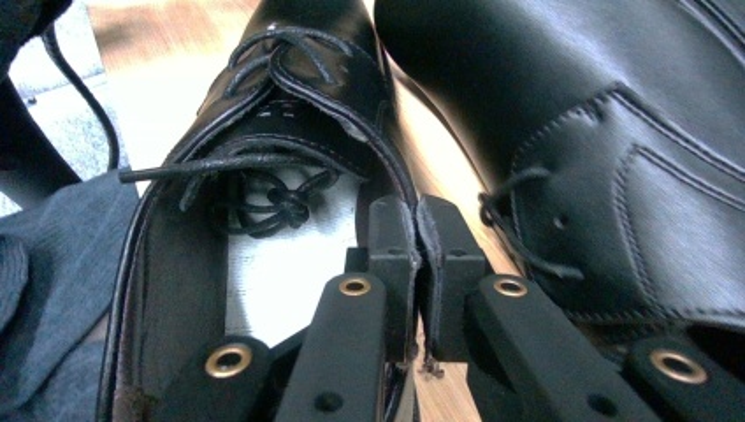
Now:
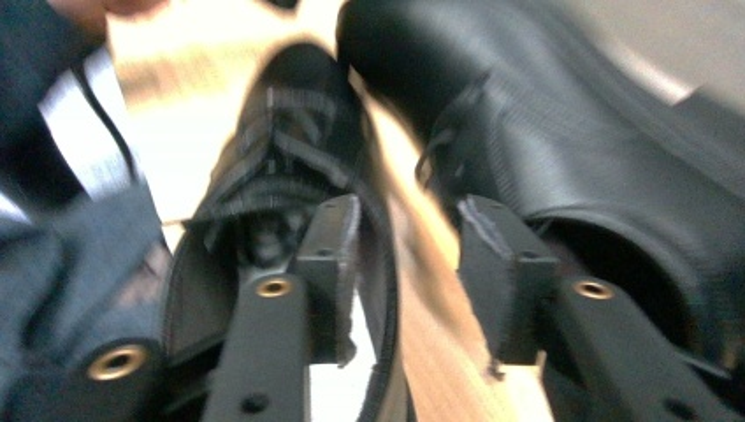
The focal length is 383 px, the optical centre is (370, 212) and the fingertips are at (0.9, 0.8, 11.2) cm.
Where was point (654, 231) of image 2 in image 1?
out of view
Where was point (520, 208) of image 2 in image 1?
[663, 298]
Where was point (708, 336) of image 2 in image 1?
out of view
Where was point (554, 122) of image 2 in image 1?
[714, 179]
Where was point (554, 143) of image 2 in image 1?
[715, 212]
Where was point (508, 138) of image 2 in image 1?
[643, 190]
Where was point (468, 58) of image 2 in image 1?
[579, 63]
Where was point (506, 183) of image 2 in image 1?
[638, 258]
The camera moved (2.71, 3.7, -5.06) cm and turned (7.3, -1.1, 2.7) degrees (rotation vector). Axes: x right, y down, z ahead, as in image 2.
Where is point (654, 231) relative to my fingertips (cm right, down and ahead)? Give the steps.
Same point in image 1: out of view, so can't triangulate
Depth ≈ 13.4 cm
Right of the camera = (x - centre x) * depth / focal length = (654 - 370) * 13.4 / 383 = 9.9 cm
Down from the camera = (y - centre y) * depth / focal length = (231 - 212) * 13.4 / 383 = 0.7 cm
Offset = (right, down, depth) - fingertips = (9.9, 0.7, 13.4) - (0.9, 0.8, 11.2) = (9.0, -0.1, 2.2) cm
Between the fingers? no
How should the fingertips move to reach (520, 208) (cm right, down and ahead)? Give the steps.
Same point in image 1: (663, 298)
Lens distortion: small
Without the rotation = (663, 298) rotated by (-7.3, 1.1, -2.7) degrees = (691, 338)
Disparity in x = 691 - 520 = 171 px
Pixels from centre = 691 - 370 = 321 px
Depth = (focal length * move right - pixels from centre * move ahead) / disparity = (383 * 2.71 - 321 * (-5.06)) / 171 = (1037.93 - (-1624.26)) / 171 = 2662.19 / 171 = 15.6 cm
Right of the camera = (x - centre x) * depth / focal length = (520 - 370) * 15.6 / 383 = 6.1 cm
Down from the camera = (y - centre y) * depth / focal length = (208 - 212) * 15.6 / 383 = -0.2 cm
Offset = (right, down, depth) - fingertips = (6.1, -0.2, 15.6) - (0.9, 0.8, 11.2) = (5.2, -1.0, 4.4) cm
Between the fingers? no
